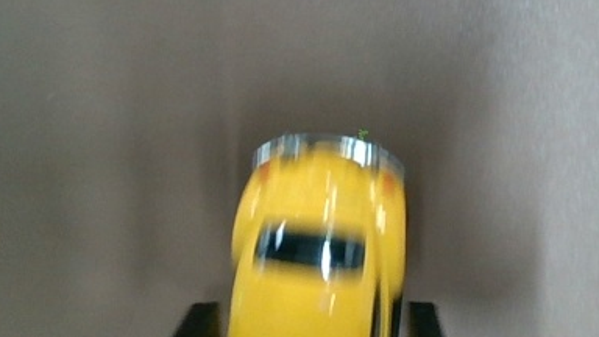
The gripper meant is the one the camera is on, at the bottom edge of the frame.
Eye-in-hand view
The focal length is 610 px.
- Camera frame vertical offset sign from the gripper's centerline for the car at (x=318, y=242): Up.
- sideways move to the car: 0.4 centimeters to the right.
